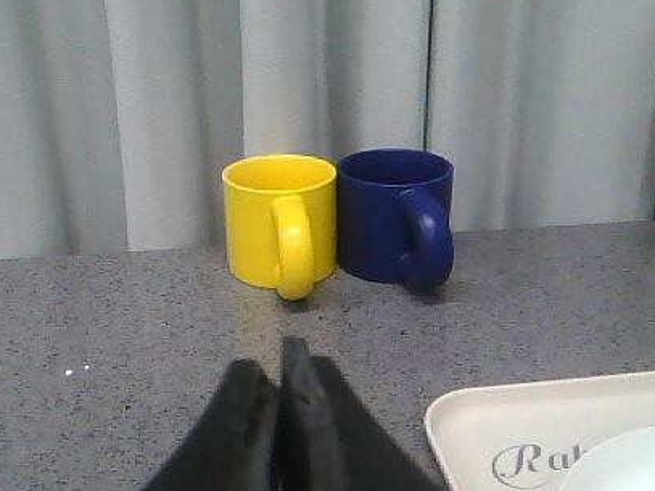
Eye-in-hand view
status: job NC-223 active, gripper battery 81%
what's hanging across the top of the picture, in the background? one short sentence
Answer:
It's a pale grey curtain.
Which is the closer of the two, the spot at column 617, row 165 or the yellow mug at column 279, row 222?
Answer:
yellow mug at column 279, row 222
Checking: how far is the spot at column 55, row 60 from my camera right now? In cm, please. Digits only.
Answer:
62.6
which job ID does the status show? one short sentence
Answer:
The active job is NC-223.
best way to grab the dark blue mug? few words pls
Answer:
By the handle or rim, gently.
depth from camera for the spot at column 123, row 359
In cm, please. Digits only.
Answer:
51.3
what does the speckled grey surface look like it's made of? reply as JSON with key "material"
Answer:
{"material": "stone"}
